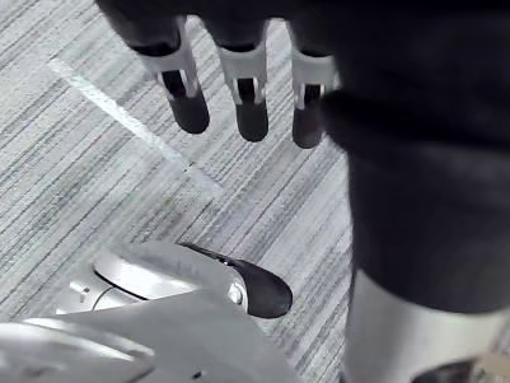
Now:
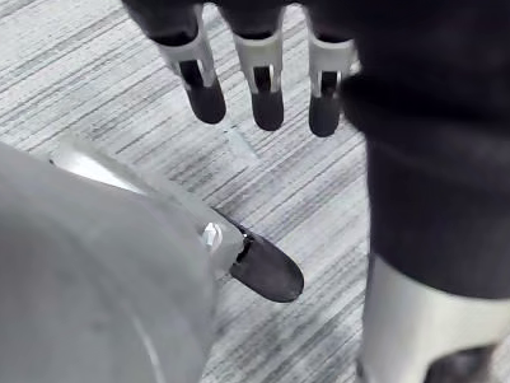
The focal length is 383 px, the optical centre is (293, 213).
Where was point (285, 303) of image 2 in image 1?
[279, 318]
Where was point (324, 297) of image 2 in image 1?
[315, 301]
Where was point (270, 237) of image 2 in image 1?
[250, 258]
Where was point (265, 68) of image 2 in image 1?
moved
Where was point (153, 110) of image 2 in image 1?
[111, 166]
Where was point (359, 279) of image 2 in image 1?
[343, 277]
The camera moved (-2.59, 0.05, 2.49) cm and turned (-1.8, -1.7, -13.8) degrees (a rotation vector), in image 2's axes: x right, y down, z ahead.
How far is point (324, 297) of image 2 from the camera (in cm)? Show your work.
Same point in image 1: (315, 301)
Lens distortion: small
Without the rotation = (315, 301) rotated by (1.8, 1.7, 13.8) degrees = (306, 293)
Disparity in x = 306 - 324 = -18 px
Pixels from centre = 306 - 293 = 13 px
Depth = (focal length · move right - pixels from centre · move ahead) / disparity = (383 · (-2.59) - 13 · 2.49) / (-18) = (-991.97 - 32.37) / (-18) = -1024.34 / (-18) = 56.9 cm
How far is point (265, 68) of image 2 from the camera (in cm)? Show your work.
Same point in image 1: it moved, so can't triangulate
Depth ≈ 16.6 cm
